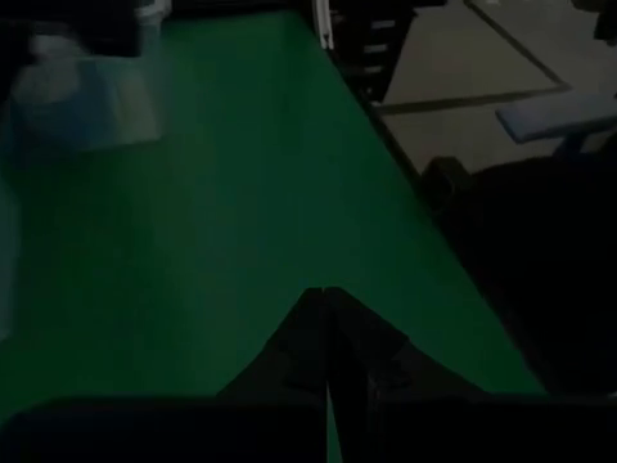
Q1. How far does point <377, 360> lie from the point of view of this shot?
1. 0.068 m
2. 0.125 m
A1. 1. 0.068 m

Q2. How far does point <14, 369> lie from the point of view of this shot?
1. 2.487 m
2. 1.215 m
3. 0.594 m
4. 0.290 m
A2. 4. 0.290 m

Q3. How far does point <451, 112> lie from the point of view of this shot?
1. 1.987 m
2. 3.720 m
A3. 1. 1.987 m

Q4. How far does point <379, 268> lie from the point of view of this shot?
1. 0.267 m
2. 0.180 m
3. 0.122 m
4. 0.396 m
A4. 4. 0.396 m

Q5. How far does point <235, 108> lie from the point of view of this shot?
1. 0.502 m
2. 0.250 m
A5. 1. 0.502 m

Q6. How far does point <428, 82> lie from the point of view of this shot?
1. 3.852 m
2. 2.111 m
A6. 2. 2.111 m

